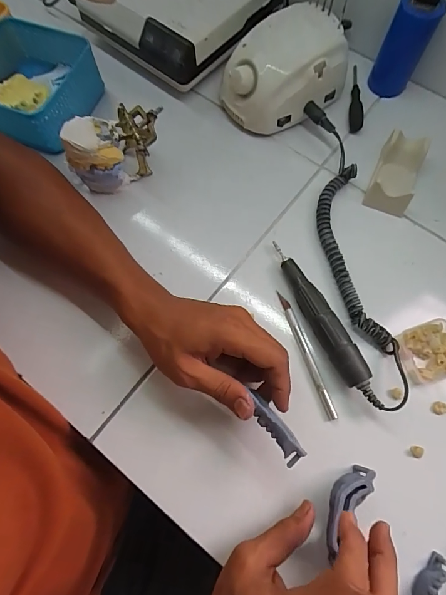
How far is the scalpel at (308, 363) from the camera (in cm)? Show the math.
Edge pixels: (283, 297), (334, 420)
Actual size ≈ 13.4 cm
Apparent size = √((334 - 283)² + (420 - 297)²) = 133 px
Focal length ≈ 360 px
Distance = focal length × actual size / apparent size = 360 × 13.4 / 133 = 36.3 cm
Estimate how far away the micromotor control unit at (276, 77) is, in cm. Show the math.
Edge pixels: (284, 8), (284, 129)
Actual size ≈ 14.7 cm
Apparent size = 129 - 8 = 121 px
Distance = focal length × actual size / apparent size = 360 × 14.7 / 121 = 43.7 cm
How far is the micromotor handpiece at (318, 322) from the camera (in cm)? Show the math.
Edge pixels: (275, 241), (362, 386)
Actual size ≈ 17.2 cm
Apparent size = √((362 - 275)² + (386 - 241)²) = 169 px
Distance = focal length × actual size / apparent size = 360 × 17.2 / 169 = 36.6 cm
